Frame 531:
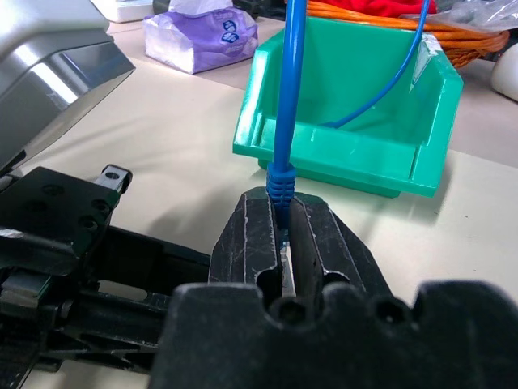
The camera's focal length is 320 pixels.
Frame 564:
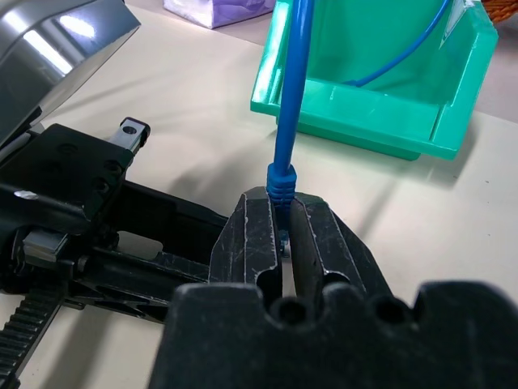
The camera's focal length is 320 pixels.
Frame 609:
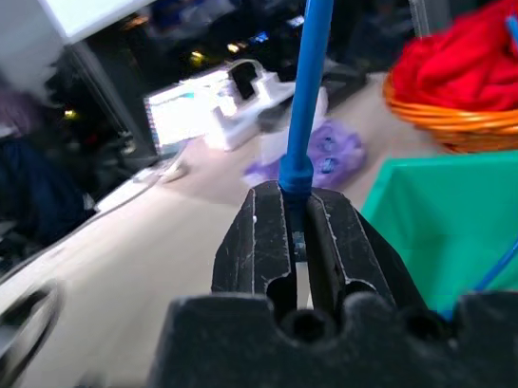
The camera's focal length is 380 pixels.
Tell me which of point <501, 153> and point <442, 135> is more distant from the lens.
point <442, 135>
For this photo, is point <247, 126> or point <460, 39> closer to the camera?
point <460, 39>
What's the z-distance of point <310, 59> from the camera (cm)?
7.9 centimeters
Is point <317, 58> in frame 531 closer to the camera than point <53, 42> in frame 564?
no
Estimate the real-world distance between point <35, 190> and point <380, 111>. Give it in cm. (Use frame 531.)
25.5 centimeters
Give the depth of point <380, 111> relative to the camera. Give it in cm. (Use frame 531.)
27.2 centimeters
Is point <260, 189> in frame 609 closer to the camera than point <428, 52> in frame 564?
yes
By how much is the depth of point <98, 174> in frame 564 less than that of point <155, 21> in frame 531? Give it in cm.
23.9 centimeters
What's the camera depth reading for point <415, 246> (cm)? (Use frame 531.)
16.6 centimeters
